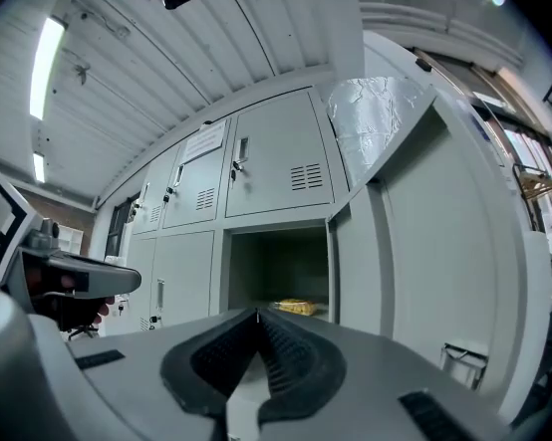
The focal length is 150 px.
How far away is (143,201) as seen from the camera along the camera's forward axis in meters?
0.551

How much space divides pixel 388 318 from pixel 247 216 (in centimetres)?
30.6

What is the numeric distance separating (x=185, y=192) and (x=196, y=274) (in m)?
0.275

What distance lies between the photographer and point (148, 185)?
0.577 m

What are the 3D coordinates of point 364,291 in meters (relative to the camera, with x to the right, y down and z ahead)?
(0.101, 0.078, 0.149)

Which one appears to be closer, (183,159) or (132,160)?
(183,159)

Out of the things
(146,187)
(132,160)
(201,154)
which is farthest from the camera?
(132,160)

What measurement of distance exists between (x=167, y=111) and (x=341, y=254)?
1.957m

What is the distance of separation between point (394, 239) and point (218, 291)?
33.4cm

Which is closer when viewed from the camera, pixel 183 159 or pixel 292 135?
pixel 292 135

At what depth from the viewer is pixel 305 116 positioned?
38.1 centimetres

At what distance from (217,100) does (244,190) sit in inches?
59.58

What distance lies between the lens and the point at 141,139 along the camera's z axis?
4.501 ft

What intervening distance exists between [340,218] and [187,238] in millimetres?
386

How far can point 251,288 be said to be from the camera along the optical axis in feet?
1.693

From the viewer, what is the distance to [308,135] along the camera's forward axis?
35.8 centimetres

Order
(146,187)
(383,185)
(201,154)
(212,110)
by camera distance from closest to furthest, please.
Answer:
(383,185), (201,154), (146,187), (212,110)

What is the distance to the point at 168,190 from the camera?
0.454 meters

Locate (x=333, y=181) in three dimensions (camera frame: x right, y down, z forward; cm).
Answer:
(11.9, -8.1, 30.3)

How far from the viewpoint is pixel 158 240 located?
16.80 inches

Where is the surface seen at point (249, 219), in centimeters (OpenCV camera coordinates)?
(-6.0, -0.2, 33.8)

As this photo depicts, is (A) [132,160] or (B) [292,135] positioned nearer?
(B) [292,135]

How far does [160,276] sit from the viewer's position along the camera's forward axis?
37.8cm
